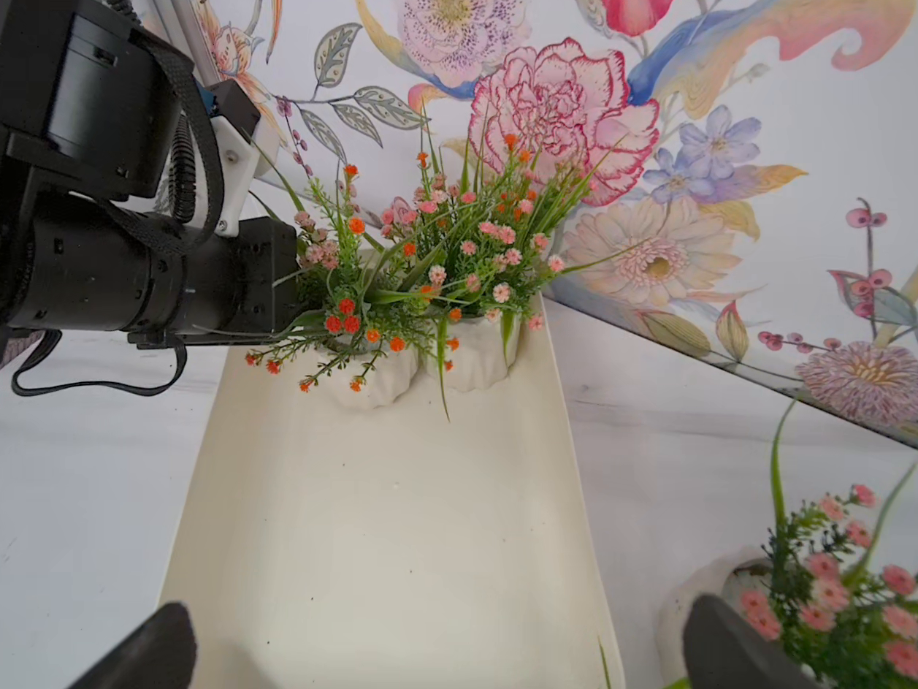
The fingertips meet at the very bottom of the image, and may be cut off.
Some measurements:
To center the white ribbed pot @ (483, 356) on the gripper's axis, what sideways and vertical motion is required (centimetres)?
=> Shift 3.9 cm right and 8.5 cm down.
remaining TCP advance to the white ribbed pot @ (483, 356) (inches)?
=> Around 11.6 in to go.
